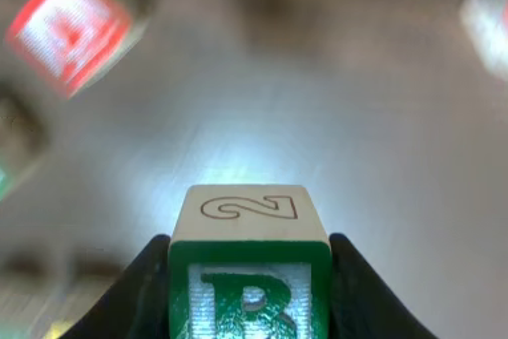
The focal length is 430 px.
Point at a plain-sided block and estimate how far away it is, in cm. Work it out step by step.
Position in the image: (250, 251)
Endpoints: (169, 266), (330, 266)
Apparent size = 330 - 169 = 161 px
Physical size ≈ 2.9 cm
Distance = focal length * physical size / apparent size = 430 * 2.9 / 161 = 7.7 cm
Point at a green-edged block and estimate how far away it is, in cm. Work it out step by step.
Position in the image: (250, 286)
Endpoints: (170, 293), (327, 293)
Apparent size = 327 - 170 = 157 px
Physical size ≈ 2.9 cm
Distance = focal length * physical size / apparent size = 430 * 2.9 / 157 = 7.9 cm
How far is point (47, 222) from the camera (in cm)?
19.8
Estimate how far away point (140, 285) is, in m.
0.073
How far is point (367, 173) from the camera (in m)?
0.182
